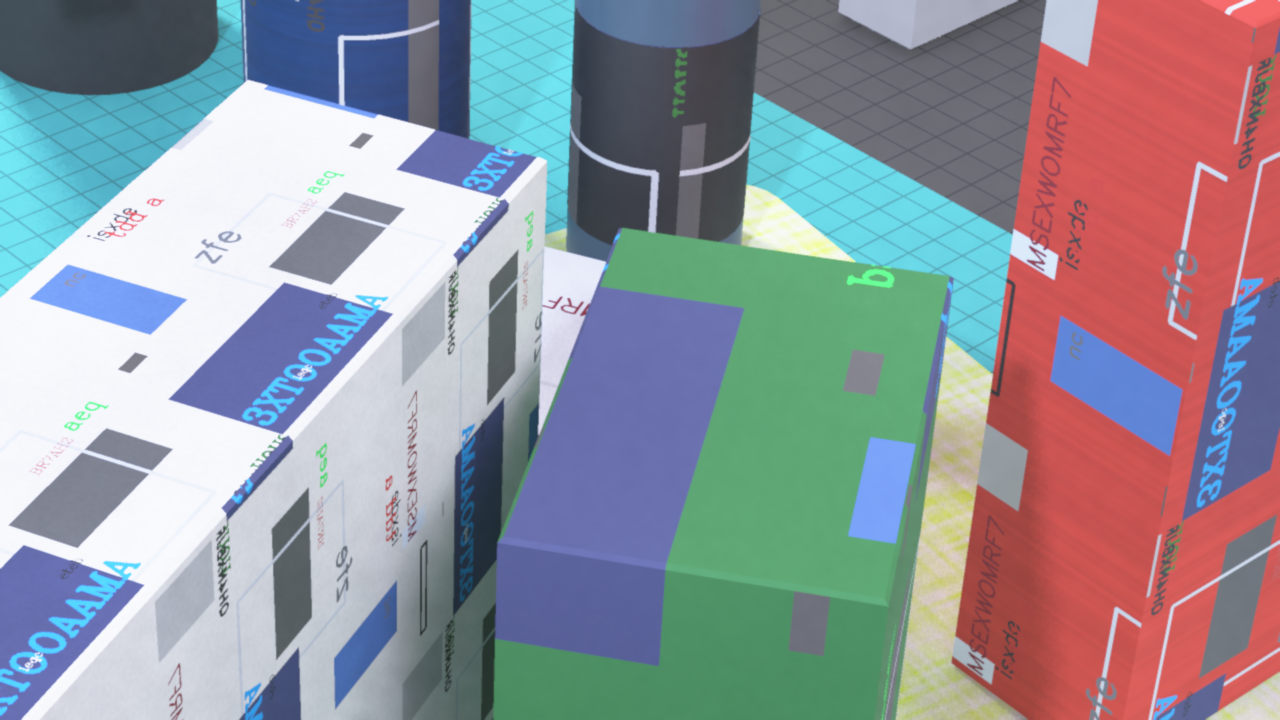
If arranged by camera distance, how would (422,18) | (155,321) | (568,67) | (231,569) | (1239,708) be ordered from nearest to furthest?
(231,569) → (155,321) → (1239,708) → (422,18) → (568,67)

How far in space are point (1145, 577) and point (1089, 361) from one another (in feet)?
0.168

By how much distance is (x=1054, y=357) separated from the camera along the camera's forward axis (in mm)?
631

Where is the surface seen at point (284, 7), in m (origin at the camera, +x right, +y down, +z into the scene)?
(-0.099, -0.098, 0.794)

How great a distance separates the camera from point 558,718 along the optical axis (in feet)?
1.548

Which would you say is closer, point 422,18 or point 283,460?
point 283,460

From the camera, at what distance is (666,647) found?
0.459 metres

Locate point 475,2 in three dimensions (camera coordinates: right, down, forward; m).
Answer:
(-0.056, -0.122, 0.972)

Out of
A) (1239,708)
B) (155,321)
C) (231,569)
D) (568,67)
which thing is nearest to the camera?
(231,569)

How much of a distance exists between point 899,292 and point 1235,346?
0.123 meters

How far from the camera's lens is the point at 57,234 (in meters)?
0.842

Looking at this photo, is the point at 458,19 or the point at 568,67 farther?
the point at 568,67

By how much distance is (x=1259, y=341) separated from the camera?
0.615m

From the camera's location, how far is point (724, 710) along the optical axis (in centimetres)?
46.4

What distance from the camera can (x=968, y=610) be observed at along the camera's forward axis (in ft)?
2.253

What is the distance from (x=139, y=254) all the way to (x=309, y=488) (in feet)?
0.175

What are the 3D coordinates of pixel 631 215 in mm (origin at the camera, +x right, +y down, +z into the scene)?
(-2, -41, 811)

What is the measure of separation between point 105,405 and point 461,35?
1.358ft

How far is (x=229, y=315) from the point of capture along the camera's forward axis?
0.437 m

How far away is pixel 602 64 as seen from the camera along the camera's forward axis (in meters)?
0.790

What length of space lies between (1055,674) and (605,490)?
236 millimetres

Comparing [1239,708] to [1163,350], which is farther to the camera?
[1239,708]

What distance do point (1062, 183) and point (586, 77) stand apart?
219 millimetres
